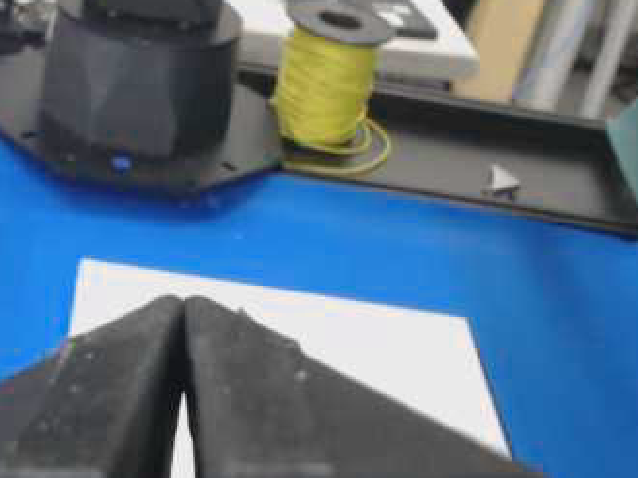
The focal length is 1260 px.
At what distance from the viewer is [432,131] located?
1.00 metres

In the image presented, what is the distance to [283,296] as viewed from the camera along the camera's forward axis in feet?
2.38

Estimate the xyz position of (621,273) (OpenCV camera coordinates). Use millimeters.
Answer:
(197, 23, 854)

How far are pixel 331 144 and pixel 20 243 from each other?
27.7cm

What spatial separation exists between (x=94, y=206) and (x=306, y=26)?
0.20 m

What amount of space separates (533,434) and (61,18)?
0.36m

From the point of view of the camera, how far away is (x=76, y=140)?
0.78 meters

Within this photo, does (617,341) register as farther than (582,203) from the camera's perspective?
No

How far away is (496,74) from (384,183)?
78.65 inches

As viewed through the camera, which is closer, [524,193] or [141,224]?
[141,224]

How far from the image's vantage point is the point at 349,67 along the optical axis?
34.10 inches

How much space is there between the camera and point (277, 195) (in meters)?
0.84

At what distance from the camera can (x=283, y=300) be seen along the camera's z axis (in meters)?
0.72

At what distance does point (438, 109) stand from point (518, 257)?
0.20 m

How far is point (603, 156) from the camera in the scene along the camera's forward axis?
3.384ft

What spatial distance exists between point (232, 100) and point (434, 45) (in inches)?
17.87

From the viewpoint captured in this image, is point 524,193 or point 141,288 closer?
point 141,288

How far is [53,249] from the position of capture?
0.71 meters

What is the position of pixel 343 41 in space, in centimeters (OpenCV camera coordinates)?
(1.6, -13.1, 84.9)

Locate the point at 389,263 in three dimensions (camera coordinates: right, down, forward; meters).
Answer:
(0.044, 0.015, 0.791)

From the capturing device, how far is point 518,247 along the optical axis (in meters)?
0.85
